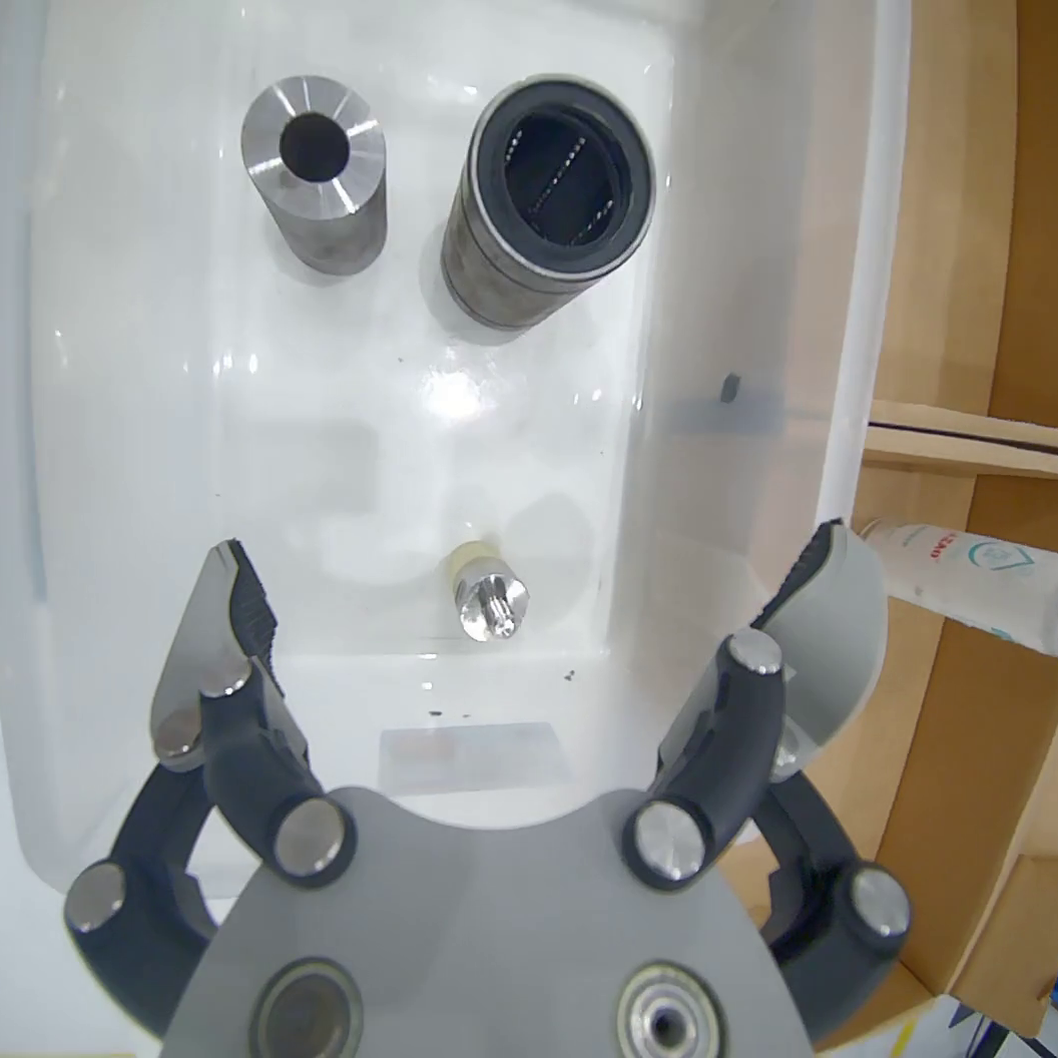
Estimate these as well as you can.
Q1. Checking: how far is the tiny metal fitting from my camera right now?
A1. It's about 0.165m away.

Q2. Hey, how wide's the tiny metal fitting?
A2. Maybe 0.025m.

